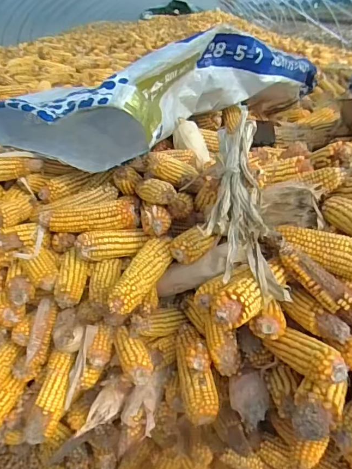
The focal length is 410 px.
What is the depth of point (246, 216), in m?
0.550
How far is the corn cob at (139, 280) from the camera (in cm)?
64.5
